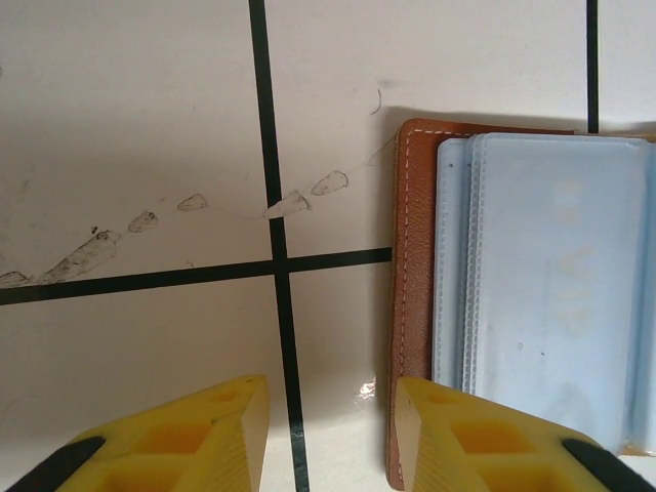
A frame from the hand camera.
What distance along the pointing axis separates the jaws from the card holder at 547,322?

Close to 0.024 m.

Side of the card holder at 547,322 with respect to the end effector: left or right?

I'd say right.

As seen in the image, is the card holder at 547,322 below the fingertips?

No.

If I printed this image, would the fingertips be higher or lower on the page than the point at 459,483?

The fingertips are higher in the image.

